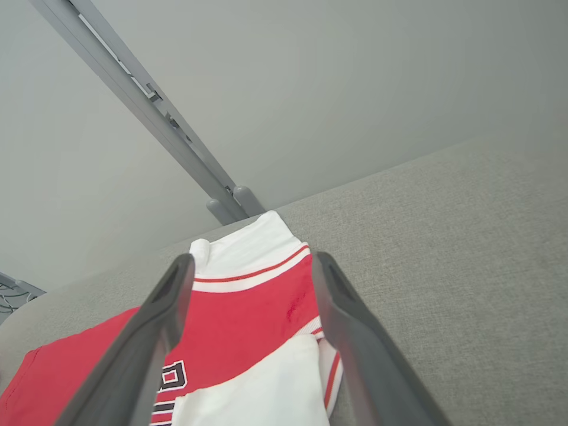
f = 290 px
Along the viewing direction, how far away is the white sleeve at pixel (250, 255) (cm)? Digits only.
28.9
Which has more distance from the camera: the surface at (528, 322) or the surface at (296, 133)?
surface at (296, 133)
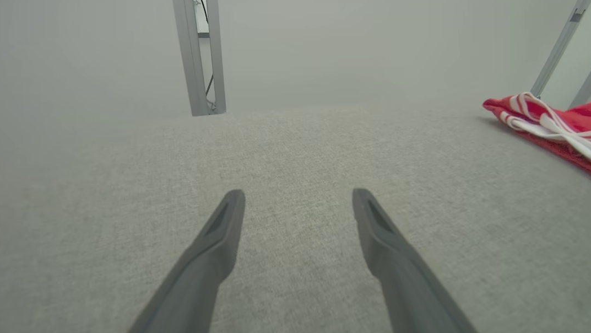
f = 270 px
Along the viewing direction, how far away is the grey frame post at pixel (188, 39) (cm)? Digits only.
47.8
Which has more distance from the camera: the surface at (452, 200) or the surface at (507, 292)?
surface at (452, 200)
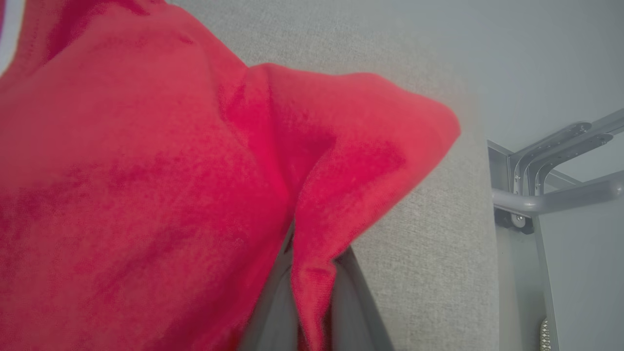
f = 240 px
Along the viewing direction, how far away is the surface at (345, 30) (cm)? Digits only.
19.8
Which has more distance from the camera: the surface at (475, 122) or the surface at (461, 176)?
surface at (475, 122)
